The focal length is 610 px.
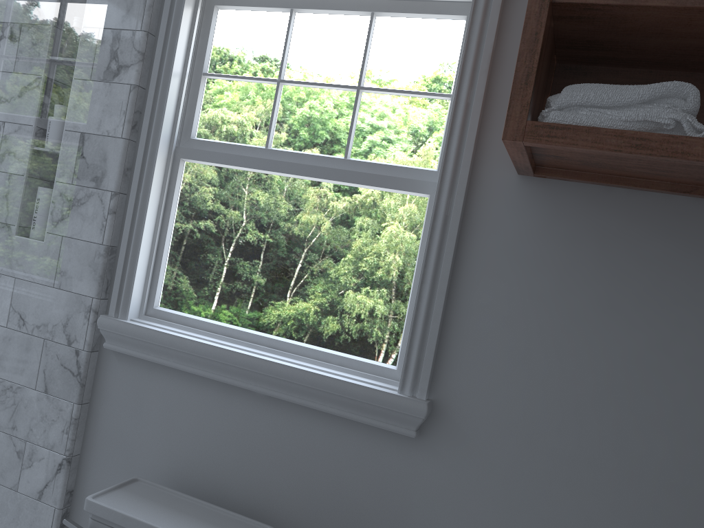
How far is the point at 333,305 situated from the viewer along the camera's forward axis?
13829 millimetres

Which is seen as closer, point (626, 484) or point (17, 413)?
point (626, 484)

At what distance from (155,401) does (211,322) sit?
28 cm

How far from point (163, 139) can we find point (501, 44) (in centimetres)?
99

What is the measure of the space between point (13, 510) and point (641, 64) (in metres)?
4.09

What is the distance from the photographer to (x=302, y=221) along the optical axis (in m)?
14.1

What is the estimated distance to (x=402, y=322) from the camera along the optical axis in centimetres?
1369

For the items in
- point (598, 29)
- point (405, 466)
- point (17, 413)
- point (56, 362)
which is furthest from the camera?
point (56, 362)

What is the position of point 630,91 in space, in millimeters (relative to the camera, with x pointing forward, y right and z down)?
(1082, 495, -306)

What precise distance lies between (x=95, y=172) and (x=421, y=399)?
13.5ft

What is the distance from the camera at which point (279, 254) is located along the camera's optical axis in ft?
45.9

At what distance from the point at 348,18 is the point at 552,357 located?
14811mm

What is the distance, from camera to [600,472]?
1.37 meters

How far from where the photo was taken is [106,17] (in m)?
5.18

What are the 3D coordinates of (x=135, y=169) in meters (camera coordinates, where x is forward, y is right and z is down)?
(1.82, -0.64, -0.28)

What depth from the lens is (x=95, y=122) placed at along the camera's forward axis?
16.2 ft

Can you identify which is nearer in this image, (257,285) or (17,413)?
(17,413)

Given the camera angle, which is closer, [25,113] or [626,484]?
[626,484]

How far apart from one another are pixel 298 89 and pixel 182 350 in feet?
44.8

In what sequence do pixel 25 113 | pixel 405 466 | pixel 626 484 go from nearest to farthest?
pixel 626 484, pixel 405 466, pixel 25 113

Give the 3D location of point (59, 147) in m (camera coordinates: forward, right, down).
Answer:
(4.71, -2.26, -0.90)

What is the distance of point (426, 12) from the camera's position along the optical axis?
5.34ft

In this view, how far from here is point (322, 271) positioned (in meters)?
14.0
